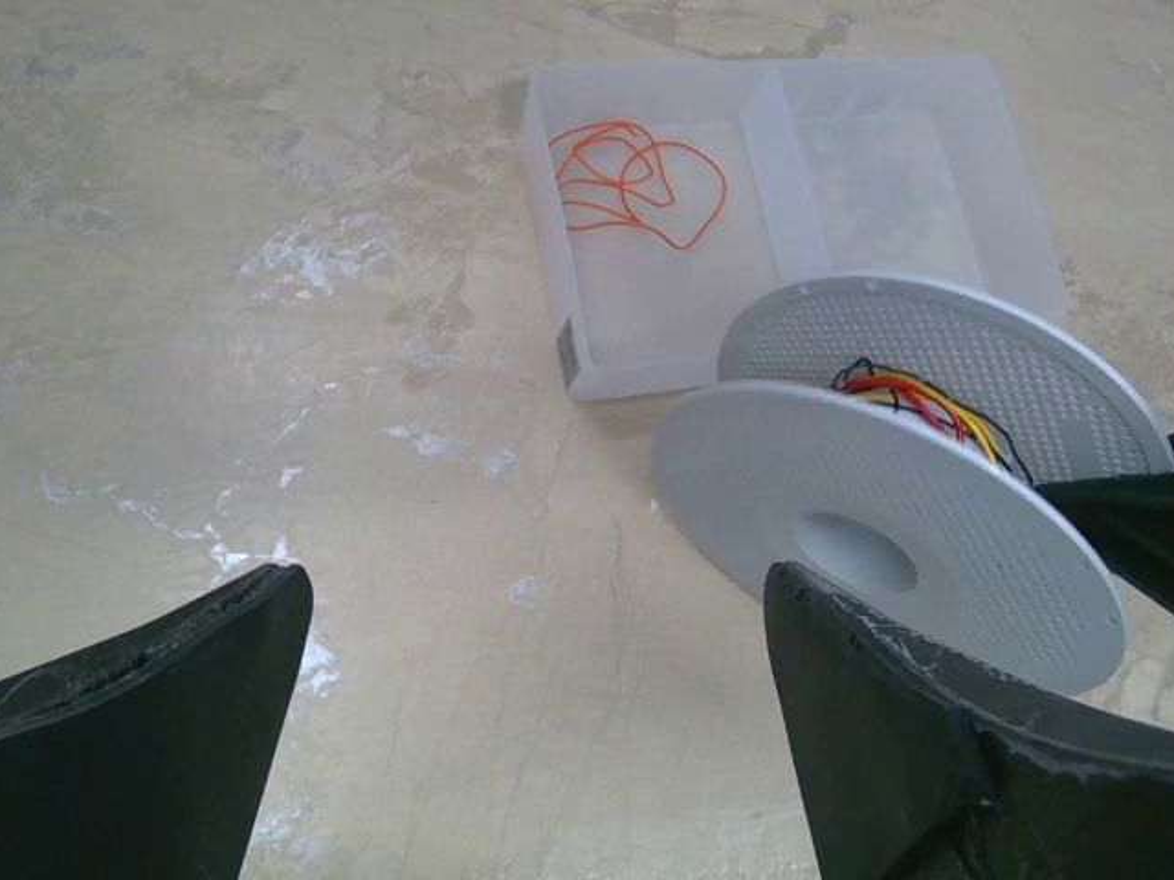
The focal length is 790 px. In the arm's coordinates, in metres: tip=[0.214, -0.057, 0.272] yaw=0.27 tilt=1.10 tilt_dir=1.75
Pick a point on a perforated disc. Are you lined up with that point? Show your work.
Perforated disc: at (804, 477)
Going straight down, the gripper lands at: (461, 628)
Error right in the image ≈ 0.123 m
Error up in the image ≈ 0.054 m
Image right, in the arm's axes = (cos(yaw), sin(yaw)) = (cos(0.27), sin(0.27)) = (0.964, 0.267)
Image up, in the arm's axes = (-sin(yaw), cos(yaw)) = (-0.267, 0.964)
Move = error right × image right + error up × image up = 0.123 × (0.964, 0.267) + 0.054 × (-0.267, 0.964) = (0.104, 0.085) m
New position = tip + move = (0.214, -0.057) + (0.104, 0.085) = (0.318, 0.028) m
Length of the move = √(0.104² + 0.085²) = 0.134 m
Lined up (within 0.02 m)? 0.134 ≥ 0.02, so no
